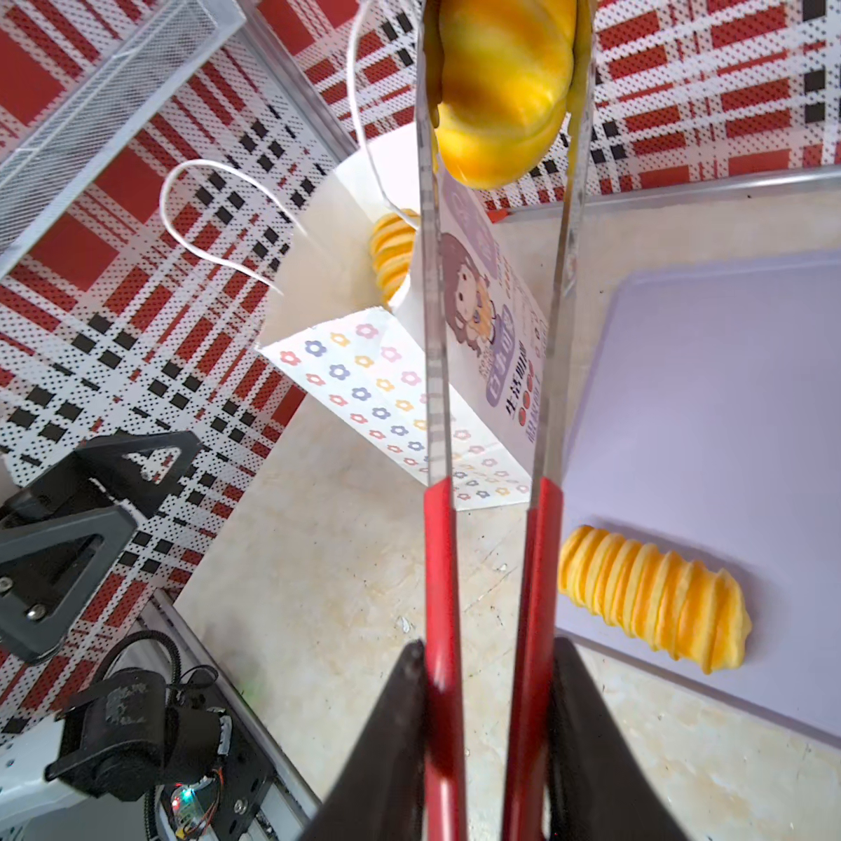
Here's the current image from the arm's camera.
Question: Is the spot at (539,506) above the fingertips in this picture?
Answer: yes

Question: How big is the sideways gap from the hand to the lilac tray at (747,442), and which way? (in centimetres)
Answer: 22.1 centimetres right

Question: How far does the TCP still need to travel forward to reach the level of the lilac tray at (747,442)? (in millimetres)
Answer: 277 millimetres

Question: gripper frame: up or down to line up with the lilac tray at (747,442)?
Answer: down

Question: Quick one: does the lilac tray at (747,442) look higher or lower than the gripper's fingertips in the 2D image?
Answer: higher

